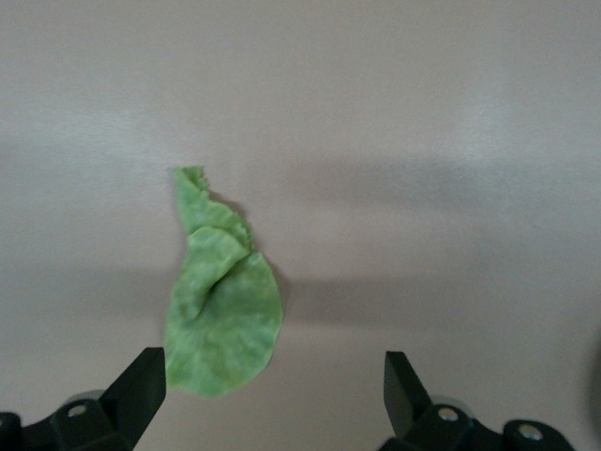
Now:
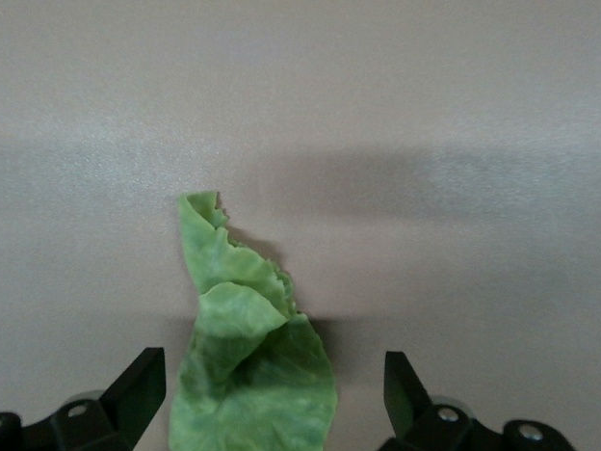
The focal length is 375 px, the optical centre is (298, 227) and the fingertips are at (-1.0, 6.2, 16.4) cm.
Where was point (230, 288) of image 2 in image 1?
[209, 230]
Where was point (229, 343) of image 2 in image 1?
[207, 269]
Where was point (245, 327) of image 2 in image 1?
[218, 257]
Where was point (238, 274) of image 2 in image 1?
[214, 221]
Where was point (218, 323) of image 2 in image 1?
[199, 255]
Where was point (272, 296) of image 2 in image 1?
[237, 238]
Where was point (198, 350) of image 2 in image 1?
[186, 275]
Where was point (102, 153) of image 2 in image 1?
[119, 137]
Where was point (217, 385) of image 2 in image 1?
[198, 298]
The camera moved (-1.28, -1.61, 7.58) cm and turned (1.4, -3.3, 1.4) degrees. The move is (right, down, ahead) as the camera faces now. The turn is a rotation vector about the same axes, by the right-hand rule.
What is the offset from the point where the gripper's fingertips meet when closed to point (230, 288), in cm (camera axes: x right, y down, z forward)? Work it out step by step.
Same point in image 1: (209, 230)
Lens distortion: small
Corrected for the turn = (209, 230) rotated by (-1.4, 3.3, -1.4) degrees = (232, 241)
Parallax in y = 241 - 288 = -47 px
Pixels from centre = 241 - 227 = 14 px
Depth = (focal length × move down - pixels from centre × move ahead) / parallax = (375 × (-1.61) - 14 × 7.58) / (-47) = (-603.75 - 106.12) / (-47) = -709.87 / (-47) = 15.1 cm
Right of the camera = (x - centre x) × depth / focal length = (230 - 298) × 15.1 / 375 = -2.7 cm
Down from the camera = (y - centre y) × depth / focal length = (288 - 227) × 15.1 / 375 = 2.5 cm
Offset = (right, down, depth) - fingertips = (-2.7, 2.5, 15.1) - (-1.0, 6.2, 16.4) = (-1.7, -3.7, -1.3) cm
Between the fingers? no
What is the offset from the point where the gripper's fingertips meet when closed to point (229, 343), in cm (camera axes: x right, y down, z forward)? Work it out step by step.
Same point in image 1: (207, 269)
Lens distortion: small
Corrected for the turn = (207, 269) rotated by (-1.4, 3.3, -1.4) degrees = (230, 280)
Parallax in y = 280 - 343 = -63 px
Pixels from centre = 280 - 227 = 53 px
Depth = (focal length × move down - pixels from centre × move ahead) / parallax = (375 × (-1.61) - 53 × 7.58) / (-63) = (-603.75 - 401.74) / (-63) = -1005.49 / (-63) = 16.0 cm
Right of the camera = (x - centre x) × depth / focal length = (229 - 298) × 16.0 / 375 = -2.9 cm
Down from the camera = (y - centre y) × depth / focal length = (343 - 227) × 16.0 / 375 = 4.9 cm
Offset = (right, down, depth) - fingertips = (-2.9, 4.9, 16.0) - (-1.0, 6.2, 16.4) = (-1.9, -1.3, -0.4) cm
Between the fingers? maybe
